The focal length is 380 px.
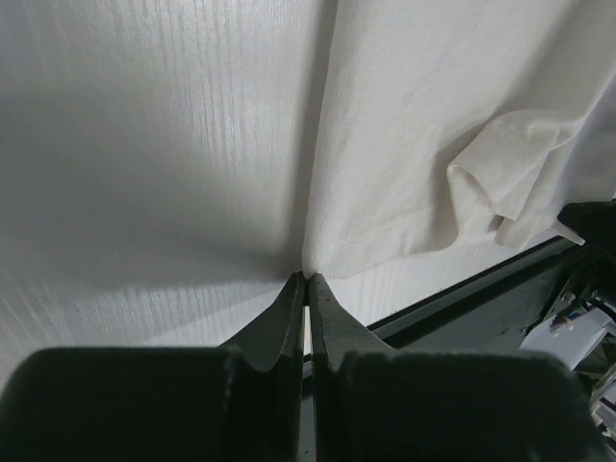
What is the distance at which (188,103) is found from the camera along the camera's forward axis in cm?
8.8

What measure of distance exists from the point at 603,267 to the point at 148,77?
0.446 m

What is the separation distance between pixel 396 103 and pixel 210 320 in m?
0.095

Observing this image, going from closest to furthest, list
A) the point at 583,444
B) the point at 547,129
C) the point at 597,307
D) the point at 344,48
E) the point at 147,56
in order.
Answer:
the point at 583,444
the point at 147,56
the point at 344,48
the point at 547,129
the point at 597,307

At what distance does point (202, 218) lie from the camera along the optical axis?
10.4cm

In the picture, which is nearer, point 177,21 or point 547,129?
point 177,21

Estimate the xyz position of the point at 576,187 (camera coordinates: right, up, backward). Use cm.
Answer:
(16.3, 3.0, -22.3)

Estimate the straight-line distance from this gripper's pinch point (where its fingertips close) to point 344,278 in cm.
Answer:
2.0

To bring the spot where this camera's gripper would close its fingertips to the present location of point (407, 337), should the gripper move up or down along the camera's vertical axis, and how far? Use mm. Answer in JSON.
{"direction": "down", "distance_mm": 42}

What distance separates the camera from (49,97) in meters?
0.074

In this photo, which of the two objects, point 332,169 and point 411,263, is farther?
point 411,263

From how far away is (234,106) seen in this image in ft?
0.307

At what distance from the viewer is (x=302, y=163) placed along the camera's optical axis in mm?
113

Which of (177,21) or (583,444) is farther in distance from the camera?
(177,21)

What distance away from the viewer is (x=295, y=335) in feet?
0.280

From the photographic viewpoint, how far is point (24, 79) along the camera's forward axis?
0.071 metres

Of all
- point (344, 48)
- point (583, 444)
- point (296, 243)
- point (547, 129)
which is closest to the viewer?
point (583, 444)

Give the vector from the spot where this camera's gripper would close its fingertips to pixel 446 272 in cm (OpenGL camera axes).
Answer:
(8.0, -0.3, -6.0)

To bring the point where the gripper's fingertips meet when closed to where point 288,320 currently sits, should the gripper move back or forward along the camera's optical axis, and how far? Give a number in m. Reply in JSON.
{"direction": "back", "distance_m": 0.054}

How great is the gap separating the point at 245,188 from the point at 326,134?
0.029 m

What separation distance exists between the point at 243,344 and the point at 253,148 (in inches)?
2.03

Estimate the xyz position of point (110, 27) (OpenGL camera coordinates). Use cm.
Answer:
(-3.8, 4.1, -7.4)

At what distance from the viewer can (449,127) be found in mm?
143

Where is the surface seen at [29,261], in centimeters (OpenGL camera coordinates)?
(-6.4, -0.6, -8.8)

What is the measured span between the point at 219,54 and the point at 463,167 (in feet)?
0.351

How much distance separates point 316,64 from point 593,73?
5.24 inches

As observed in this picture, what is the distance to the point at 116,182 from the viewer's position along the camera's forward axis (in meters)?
0.088
